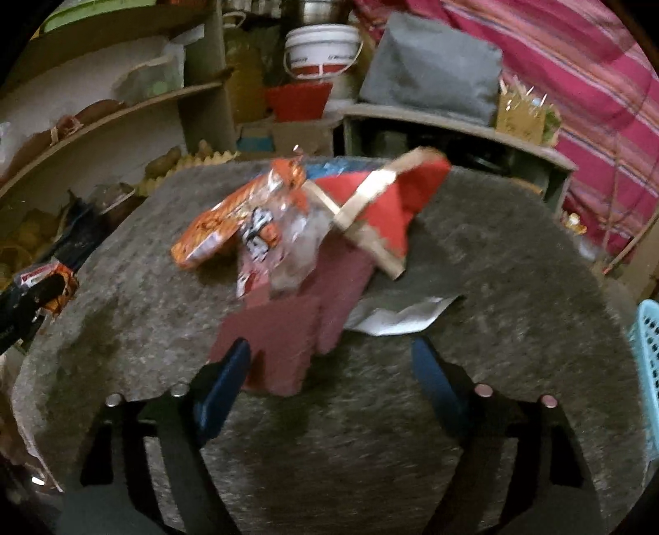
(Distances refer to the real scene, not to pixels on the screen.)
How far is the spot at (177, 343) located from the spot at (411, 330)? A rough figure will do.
They're about 17 cm apart.

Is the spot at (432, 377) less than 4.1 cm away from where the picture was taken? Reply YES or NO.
NO

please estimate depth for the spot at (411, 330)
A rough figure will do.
16 cm, roughly.

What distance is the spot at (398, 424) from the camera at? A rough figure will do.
I'd say 12 cm.

